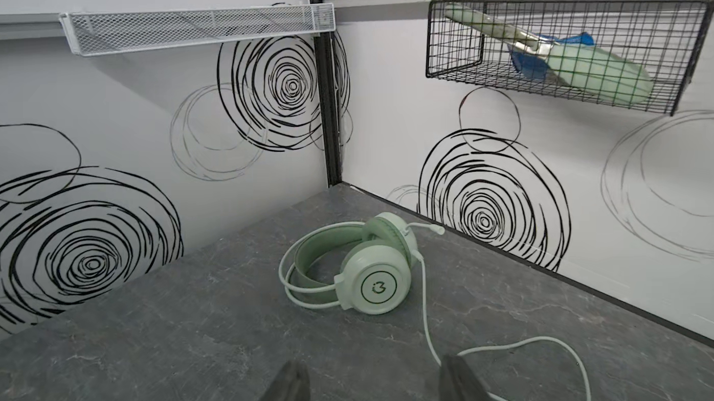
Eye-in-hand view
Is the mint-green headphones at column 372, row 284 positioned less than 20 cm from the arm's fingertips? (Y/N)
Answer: N
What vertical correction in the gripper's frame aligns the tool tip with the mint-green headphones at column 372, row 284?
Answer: down by 25.3 cm
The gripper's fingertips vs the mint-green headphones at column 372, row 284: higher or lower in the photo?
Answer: lower
